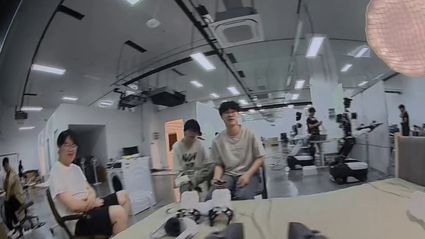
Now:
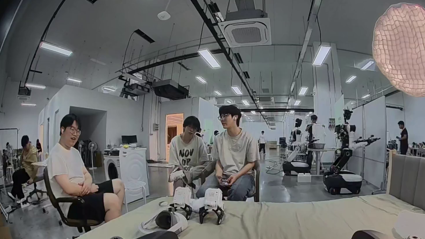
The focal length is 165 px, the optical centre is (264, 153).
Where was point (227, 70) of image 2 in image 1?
[222, 71]
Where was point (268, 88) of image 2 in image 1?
[264, 85]
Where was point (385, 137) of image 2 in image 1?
[386, 122]
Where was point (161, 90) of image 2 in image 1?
[158, 98]
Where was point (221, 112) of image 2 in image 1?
[221, 111]
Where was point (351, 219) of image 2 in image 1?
[364, 206]
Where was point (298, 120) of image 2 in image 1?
[298, 114]
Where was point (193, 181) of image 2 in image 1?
[199, 184]
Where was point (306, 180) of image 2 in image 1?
[312, 172]
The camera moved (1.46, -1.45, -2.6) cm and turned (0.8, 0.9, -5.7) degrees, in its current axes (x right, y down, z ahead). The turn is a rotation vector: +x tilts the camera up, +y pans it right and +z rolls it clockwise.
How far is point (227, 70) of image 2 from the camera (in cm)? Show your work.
In image 1: (222, 71)
Lens distortion: too large to triangulate
Estimated depth: about 671.5 cm
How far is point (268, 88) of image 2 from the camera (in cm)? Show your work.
In image 1: (264, 85)
Lens distortion: small
Corrected for the turn = (264, 85) rotated by (-0.8, -0.9, 5.7) degrees = (268, 88)
Disparity in x = 268 - 268 = 0 px, too small to triangulate
Estimated depth: about 798.5 cm
